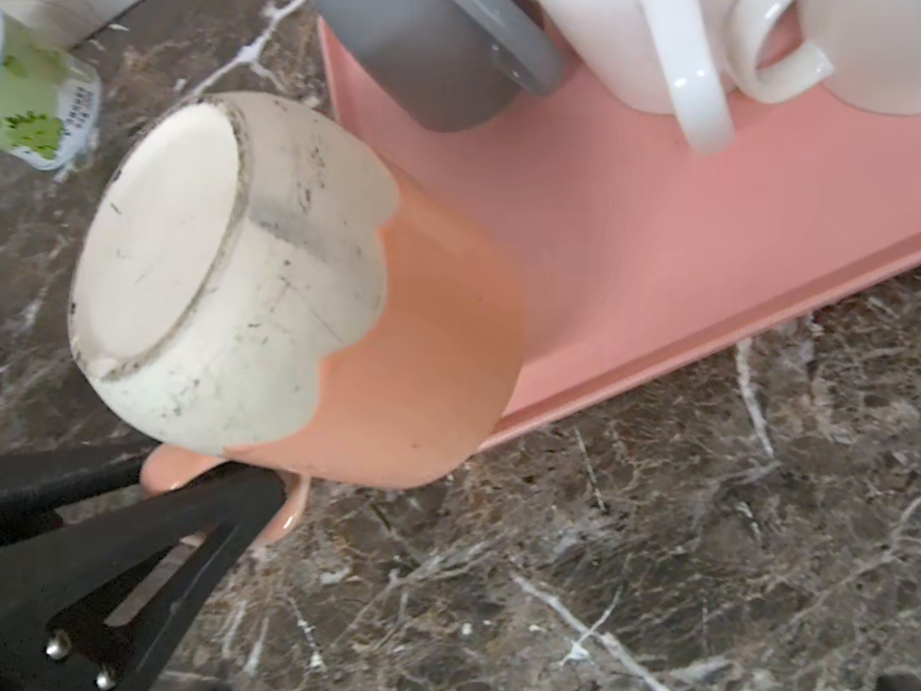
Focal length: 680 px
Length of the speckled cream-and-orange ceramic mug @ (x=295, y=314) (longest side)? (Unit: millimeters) 117 millimeters
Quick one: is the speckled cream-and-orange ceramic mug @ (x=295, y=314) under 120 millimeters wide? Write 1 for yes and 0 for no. 1
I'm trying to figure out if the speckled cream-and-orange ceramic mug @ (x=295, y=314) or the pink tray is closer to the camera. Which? The speckled cream-and-orange ceramic mug
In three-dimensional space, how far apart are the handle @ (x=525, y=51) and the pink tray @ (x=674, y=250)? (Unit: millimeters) 92 millimeters
